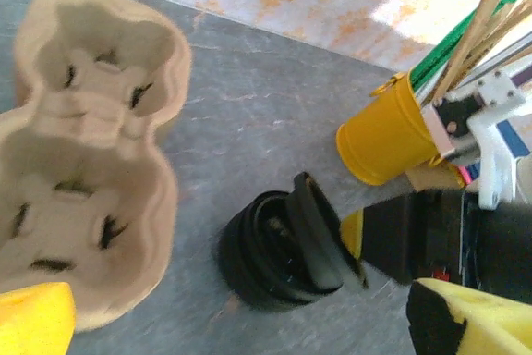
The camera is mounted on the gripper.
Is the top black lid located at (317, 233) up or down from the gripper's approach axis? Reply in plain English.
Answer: In the gripper's own frame, the vertical direction toward the top black lid located at (317, 233) is down.
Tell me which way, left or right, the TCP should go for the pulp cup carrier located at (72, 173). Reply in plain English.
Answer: In the photo, the pulp cup carrier located at (72, 173) is found to the left of the gripper.
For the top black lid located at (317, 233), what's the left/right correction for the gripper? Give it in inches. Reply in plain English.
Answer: The left-right offset of the top black lid located at (317, 233) with respect to the end effector is 2.1 inches right.
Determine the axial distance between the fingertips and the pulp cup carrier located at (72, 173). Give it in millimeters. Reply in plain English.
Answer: Looking down the gripper's axis, the fingertips are behind the pulp cup carrier located at (72, 173) by 123 millimeters.
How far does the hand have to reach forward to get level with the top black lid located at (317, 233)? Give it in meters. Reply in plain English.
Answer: Projected onto the approach axis, the distance from the fingertips to the top black lid located at (317, 233) comes to 0.132 meters.
